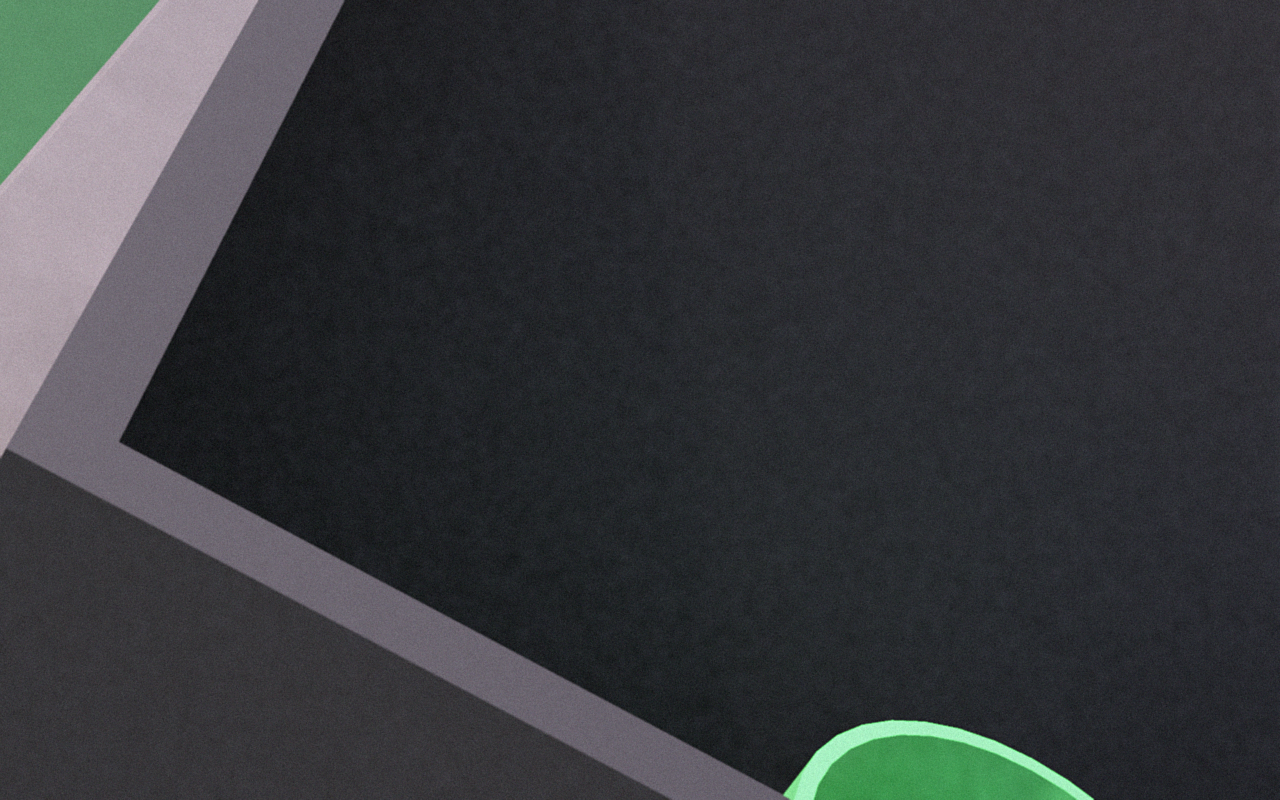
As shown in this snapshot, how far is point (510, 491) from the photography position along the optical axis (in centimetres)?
65.5

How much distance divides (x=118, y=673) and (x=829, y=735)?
0.372 m

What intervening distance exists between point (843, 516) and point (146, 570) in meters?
0.347

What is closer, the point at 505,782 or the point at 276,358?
the point at 505,782

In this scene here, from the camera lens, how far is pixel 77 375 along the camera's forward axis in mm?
319

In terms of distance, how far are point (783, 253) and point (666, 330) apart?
0.029 meters

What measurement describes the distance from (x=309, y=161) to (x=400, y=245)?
0.024 m

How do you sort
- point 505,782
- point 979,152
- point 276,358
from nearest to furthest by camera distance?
1. point 505,782
2. point 979,152
3. point 276,358

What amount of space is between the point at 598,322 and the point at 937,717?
0.111 metres

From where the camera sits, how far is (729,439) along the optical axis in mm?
642

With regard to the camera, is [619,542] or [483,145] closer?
[483,145]

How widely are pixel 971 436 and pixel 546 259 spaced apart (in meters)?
0.088

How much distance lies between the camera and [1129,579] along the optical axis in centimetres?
64.5

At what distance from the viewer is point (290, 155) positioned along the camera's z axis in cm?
62.2

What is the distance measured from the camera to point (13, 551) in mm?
312

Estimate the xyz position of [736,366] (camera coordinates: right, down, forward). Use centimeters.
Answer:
(1.8, -0.6, 63.3)

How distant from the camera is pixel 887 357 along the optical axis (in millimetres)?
627

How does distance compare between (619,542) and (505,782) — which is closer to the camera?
(505,782)

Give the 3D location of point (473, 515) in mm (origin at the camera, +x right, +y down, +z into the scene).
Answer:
(-33, 23, 660)

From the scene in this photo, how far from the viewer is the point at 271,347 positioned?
2.117ft

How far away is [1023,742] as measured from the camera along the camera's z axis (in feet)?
2.198

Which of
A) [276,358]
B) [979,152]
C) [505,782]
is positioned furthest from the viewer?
[276,358]

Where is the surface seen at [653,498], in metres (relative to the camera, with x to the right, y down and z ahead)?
(0.003, 0.019, 0.651)
